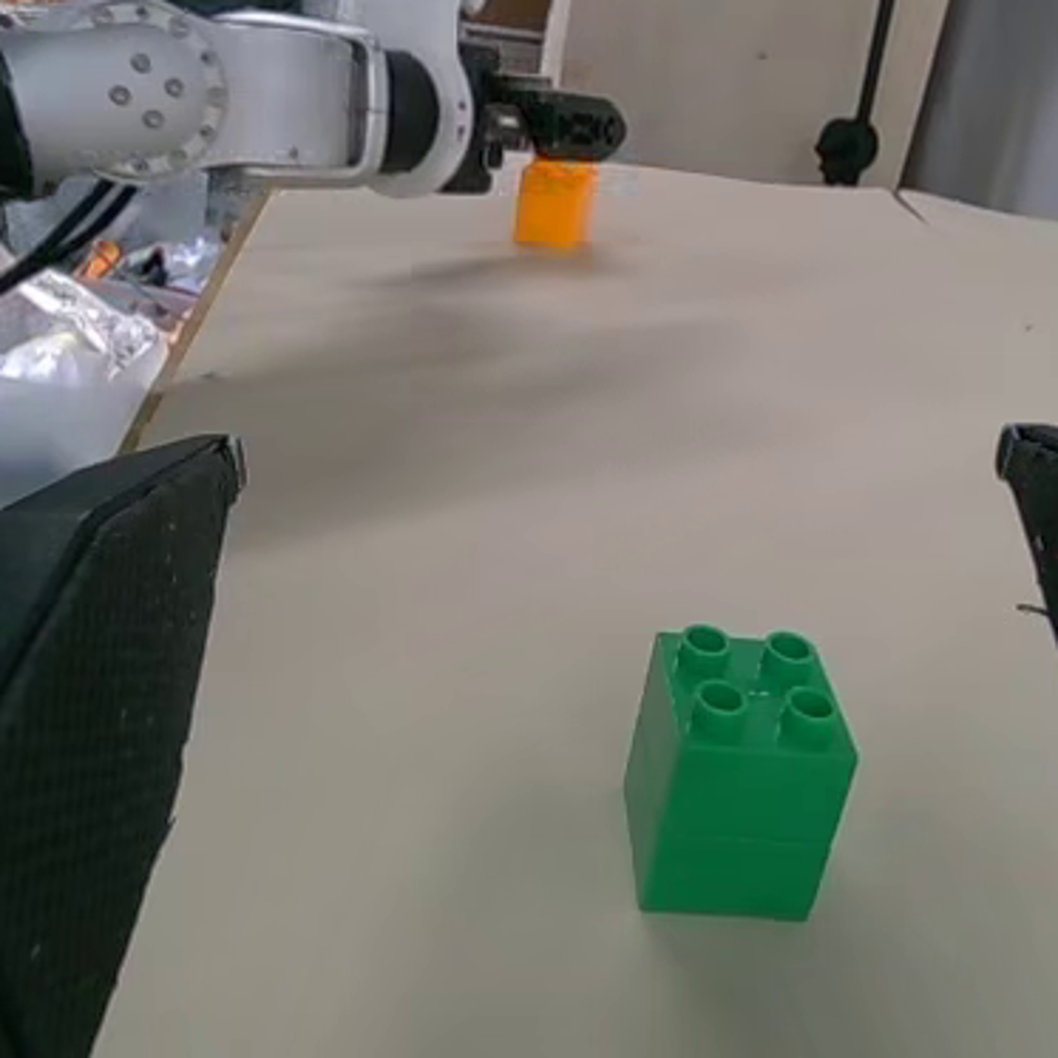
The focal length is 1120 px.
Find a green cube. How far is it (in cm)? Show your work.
Location: (741, 767)
Edge pixels: (730, 912), (750, 638)
Size in the image = sqrt((750 - 730)^2 + (912 - 638)^2) = 275 px
Actual size ≈ 4.8 cm
Distance = focal length * actual size / size in the image = 1120 * 4.8 / 275 = 19.5 cm
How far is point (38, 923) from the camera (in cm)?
6.2
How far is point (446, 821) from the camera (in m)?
0.21
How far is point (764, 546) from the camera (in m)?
0.32
